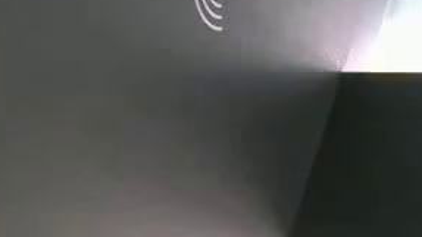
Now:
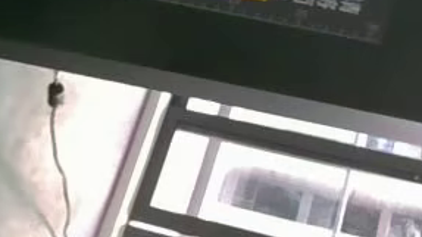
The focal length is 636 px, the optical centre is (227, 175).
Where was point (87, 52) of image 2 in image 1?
out of view
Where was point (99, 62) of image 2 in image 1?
out of view
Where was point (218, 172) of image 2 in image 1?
out of view
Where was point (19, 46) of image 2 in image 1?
out of view
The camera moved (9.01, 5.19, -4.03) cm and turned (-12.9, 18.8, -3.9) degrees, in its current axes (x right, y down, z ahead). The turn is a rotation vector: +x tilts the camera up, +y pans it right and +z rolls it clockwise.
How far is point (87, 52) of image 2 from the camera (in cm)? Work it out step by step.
Match in image 1: out of view, so can't triangulate
Depth by eye ~ 43.6 cm
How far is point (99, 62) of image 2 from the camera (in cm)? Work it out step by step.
Match in image 1: out of view, so can't triangulate
Depth by eye ~ 44.0 cm
